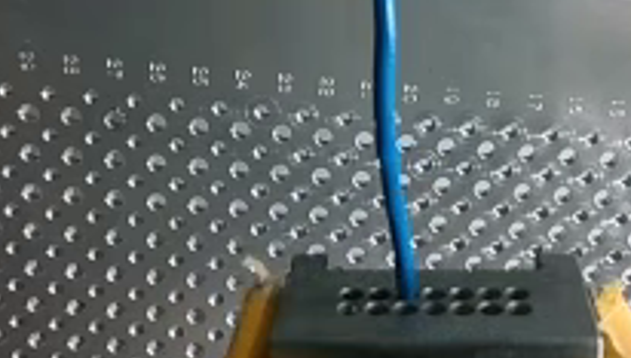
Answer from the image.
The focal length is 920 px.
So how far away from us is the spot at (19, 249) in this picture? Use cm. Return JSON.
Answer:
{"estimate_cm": 48.2}
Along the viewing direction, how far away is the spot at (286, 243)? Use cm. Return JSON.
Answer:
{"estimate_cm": 46.7}
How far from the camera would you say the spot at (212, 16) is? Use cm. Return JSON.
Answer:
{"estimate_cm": 43.6}
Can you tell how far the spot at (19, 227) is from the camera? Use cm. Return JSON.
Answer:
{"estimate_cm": 47.7}
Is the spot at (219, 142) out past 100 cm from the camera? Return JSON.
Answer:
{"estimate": false}
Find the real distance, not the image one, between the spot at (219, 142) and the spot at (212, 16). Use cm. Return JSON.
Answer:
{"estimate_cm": 6.0}
